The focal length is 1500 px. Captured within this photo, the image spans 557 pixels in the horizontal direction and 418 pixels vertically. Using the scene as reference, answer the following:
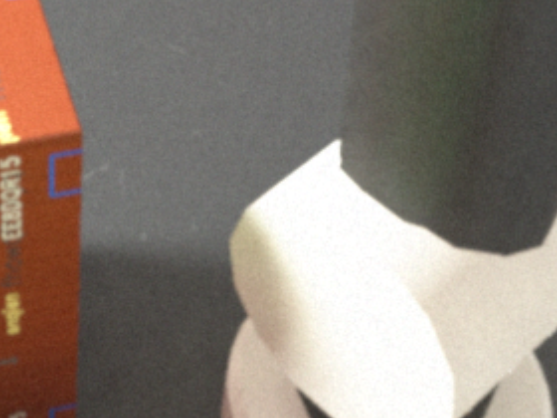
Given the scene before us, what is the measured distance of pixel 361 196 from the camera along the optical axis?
42.1cm

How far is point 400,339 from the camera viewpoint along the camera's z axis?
42.2cm

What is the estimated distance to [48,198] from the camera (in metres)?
0.425

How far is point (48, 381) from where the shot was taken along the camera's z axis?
19.71 inches

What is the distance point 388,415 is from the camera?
449 millimetres

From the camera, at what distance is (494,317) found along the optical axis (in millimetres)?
424

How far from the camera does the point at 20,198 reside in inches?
16.56
